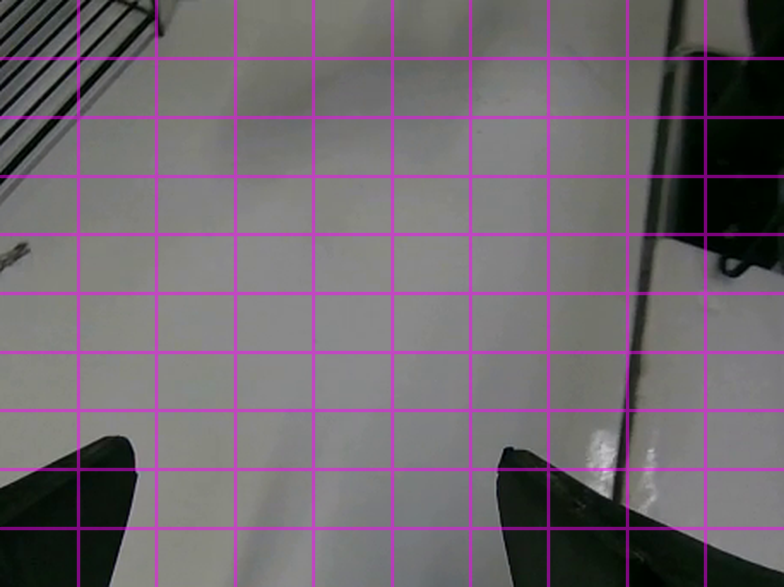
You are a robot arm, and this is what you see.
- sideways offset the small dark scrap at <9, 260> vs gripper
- Centering the tool tip on the small dark scrap at <9, 260> calls for a sideways translation of 7.8 inches to the left.
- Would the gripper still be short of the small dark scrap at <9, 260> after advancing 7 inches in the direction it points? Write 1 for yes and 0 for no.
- 1
